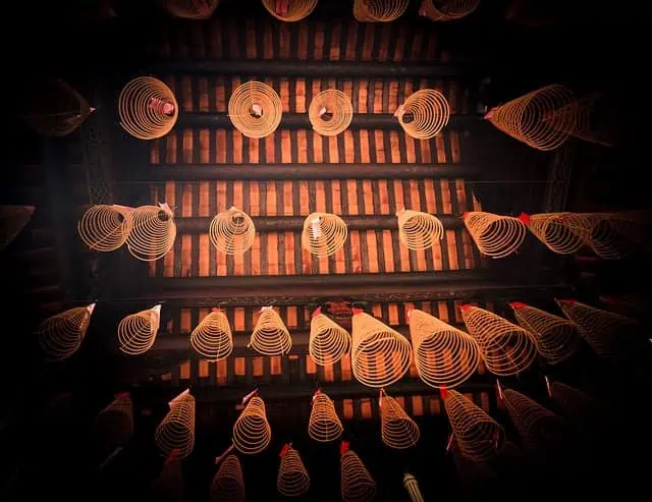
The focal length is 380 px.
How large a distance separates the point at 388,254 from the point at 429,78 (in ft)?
9.23

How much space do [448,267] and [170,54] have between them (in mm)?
5304

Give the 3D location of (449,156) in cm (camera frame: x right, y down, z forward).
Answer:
(202, -155, 615)

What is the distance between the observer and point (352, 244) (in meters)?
5.96

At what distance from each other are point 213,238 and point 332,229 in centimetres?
148

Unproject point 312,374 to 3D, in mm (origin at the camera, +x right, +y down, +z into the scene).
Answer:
(-216, 1934, 5914)

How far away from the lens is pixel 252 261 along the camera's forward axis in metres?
5.82

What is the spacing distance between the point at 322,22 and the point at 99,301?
4.93 metres

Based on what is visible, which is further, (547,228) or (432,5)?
(547,228)

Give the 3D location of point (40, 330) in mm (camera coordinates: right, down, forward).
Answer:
(-3104, 863, 4094)

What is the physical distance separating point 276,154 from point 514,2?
11.8 feet

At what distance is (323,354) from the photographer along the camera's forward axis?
18.0ft

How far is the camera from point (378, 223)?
585 cm

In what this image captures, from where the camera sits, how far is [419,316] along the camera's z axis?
173 inches

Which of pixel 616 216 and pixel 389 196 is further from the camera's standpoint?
pixel 389 196

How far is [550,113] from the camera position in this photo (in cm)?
452

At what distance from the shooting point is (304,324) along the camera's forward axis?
582 centimetres

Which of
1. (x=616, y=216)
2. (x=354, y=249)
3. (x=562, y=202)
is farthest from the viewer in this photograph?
(x=354, y=249)

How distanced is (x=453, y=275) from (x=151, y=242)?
4.41 meters

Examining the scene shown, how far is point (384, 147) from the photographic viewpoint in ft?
20.0

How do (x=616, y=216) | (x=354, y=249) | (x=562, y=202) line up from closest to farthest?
(x=616, y=216)
(x=562, y=202)
(x=354, y=249)

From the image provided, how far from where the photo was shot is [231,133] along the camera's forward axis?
593 cm

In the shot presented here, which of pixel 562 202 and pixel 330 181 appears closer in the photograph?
pixel 562 202
